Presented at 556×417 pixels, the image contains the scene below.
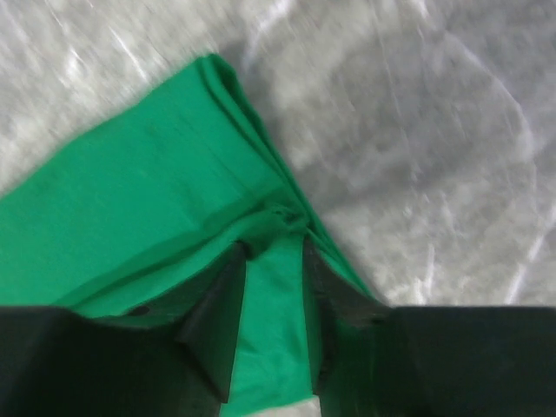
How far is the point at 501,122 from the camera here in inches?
5.43

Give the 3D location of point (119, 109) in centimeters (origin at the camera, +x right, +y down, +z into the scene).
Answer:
(-7.5, -4.4, 15.3)

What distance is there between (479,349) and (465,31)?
0.131m

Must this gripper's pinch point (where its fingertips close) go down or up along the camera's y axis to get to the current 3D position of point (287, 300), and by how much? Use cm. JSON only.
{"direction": "down", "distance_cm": 3.3}

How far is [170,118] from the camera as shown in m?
0.148

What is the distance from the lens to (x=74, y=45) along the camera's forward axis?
142 millimetres

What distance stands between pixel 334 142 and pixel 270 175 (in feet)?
0.104

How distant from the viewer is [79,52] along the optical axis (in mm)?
143

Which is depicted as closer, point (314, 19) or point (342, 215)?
point (314, 19)

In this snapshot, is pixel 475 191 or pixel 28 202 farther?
pixel 28 202

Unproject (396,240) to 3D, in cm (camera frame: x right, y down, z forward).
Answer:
(5.5, 1.7, 16.9)

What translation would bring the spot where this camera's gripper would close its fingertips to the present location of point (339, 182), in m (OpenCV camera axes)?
(0.030, -0.029, 0.009)

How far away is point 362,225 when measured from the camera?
16.8cm

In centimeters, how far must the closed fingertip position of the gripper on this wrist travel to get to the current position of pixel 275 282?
4.1

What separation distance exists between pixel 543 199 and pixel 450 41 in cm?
8.3

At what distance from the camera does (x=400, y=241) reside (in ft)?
0.557

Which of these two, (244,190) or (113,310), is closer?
(244,190)

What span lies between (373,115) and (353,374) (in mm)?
117

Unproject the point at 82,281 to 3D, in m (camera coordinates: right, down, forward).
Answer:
(-0.119, 0.044, 0.198)

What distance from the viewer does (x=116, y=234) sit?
0.180 meters

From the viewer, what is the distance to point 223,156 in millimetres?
153

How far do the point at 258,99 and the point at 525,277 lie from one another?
0.520ft

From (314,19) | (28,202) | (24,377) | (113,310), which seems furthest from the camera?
(113,310)

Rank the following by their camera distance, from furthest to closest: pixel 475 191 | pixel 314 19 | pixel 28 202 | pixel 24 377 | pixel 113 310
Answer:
pixel 113 310 → pixel 28 202 → pixel 475 191 → pixel 314 19 → pixel 24 377

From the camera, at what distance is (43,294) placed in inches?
8.19

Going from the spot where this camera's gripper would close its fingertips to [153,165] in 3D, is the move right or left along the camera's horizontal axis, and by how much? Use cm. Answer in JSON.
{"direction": "left", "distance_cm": 5.6}
